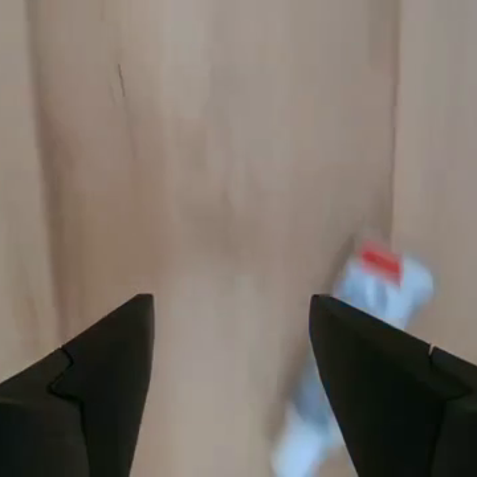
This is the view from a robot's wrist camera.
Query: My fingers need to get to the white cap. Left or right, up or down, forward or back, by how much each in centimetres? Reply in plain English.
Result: Roughly 3.3 cm right, 7.8 cm down and 3.6 cm forward.
